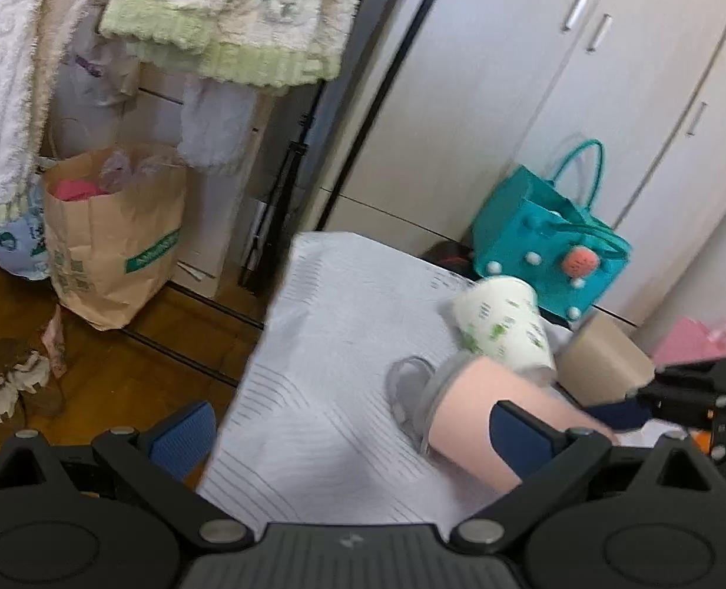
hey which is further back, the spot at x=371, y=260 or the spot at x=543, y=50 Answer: The spot at x=543, y=50.
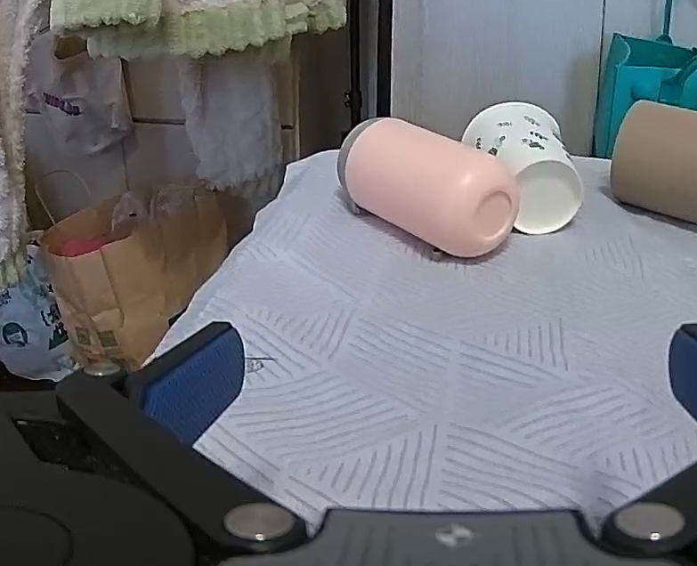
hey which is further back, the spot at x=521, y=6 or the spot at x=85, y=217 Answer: The spot at x=85, y=217.
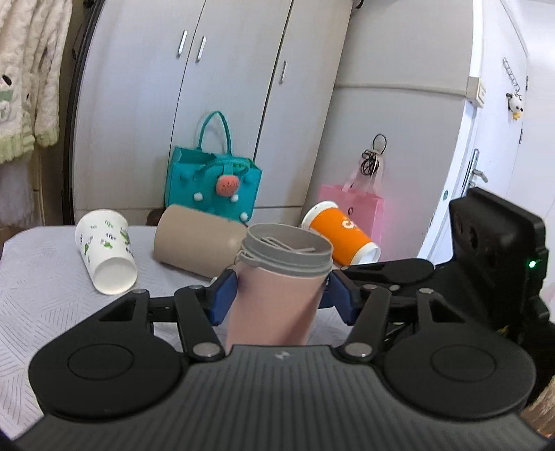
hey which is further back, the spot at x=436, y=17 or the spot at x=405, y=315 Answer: The spot at x=436, y=17.
